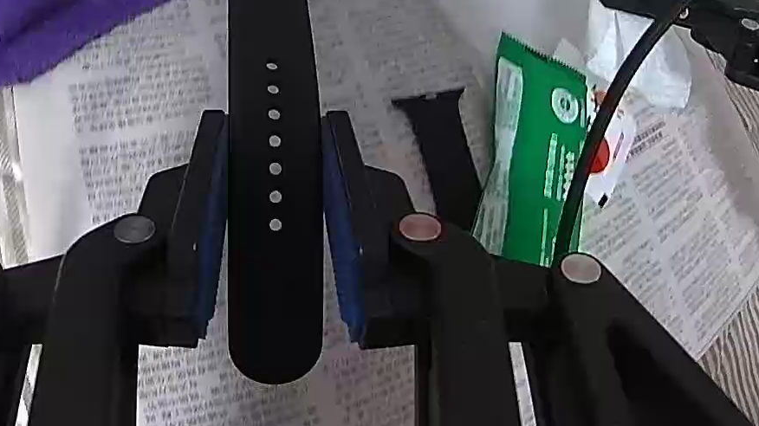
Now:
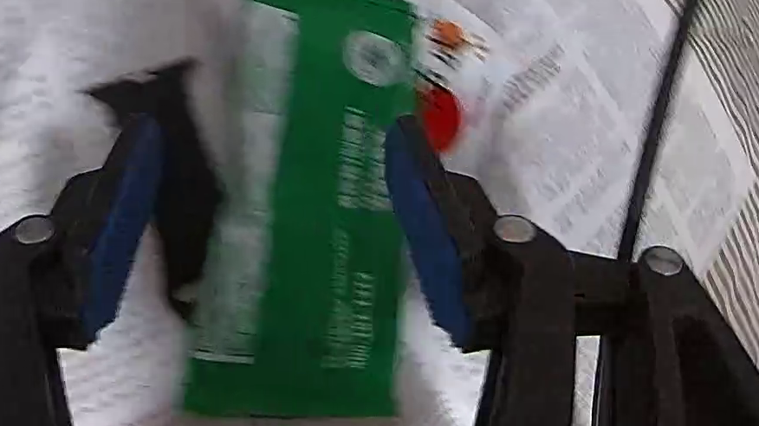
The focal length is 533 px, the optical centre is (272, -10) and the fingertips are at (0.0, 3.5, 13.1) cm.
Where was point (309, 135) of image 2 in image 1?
[529, 147]
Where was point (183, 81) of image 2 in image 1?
[458, 102]
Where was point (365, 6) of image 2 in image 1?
[558, 71]
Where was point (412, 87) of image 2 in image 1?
[583, 128]
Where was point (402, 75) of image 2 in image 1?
[578, 119]
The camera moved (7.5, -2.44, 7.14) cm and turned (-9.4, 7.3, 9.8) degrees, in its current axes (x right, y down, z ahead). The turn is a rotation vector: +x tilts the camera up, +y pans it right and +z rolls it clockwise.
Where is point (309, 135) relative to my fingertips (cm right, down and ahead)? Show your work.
Match in image 1: (529, 147)
Lens distortion: too large to triangulate
Depth ≈ 13.8 cm
Right of the camera ≈ 1.0 cm
Down from the camera ≈ 3.9 cm
Offset = (right, down, depth) − fingertips = (1.0, 3.9, 13.8) − (0.0, 3.5, 13.1) = (1.0, 0.4, 0.7) cm
Would closing now pinch that exact spot? maybe
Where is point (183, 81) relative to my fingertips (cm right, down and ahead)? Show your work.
Match in image 1: (458, 102)
Lens distortion: too large to triangulate
Depth ≈ 14.5 cm
Right of the camera = (x − centre x) × depth ÷ focal length = (183 − 272) × 14.5 ÷ 533 = -2.4 cm
Down from the camera = (y − centre y) × depth ÷ focal length = (81 − (-10)) × 14.5 ÷ 533 = 2.5 cm
Offset = (right, down, depth) − fingertips = (-2.4, 2.5, 14.5) − (0.0, 3.5, 13.1) = (-2.4, -1.0, 1.4) cm
Would closing now pinch that exact spot? no
